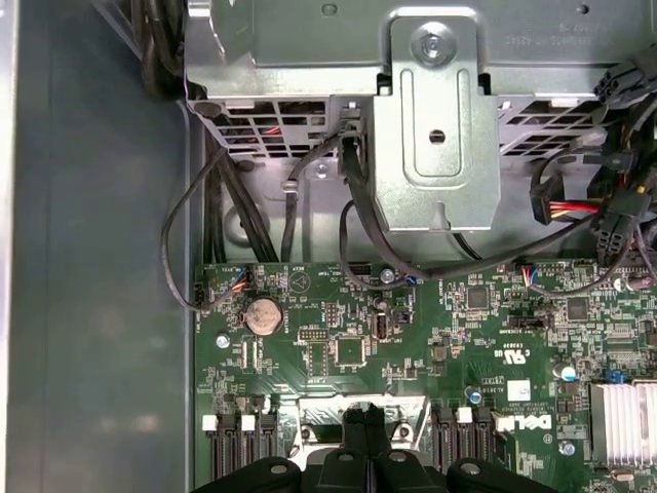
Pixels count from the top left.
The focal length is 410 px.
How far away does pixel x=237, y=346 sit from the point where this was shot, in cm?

Approx. 23.1 cm.

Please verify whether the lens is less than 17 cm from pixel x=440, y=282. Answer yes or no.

No.

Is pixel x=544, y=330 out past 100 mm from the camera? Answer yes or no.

Yes.

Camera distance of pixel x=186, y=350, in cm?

Approx. 22.5 cm.

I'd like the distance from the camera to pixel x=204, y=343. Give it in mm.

Approx. 232 mm.

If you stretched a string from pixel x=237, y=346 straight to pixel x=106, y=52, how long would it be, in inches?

Approx. 6.1 in.

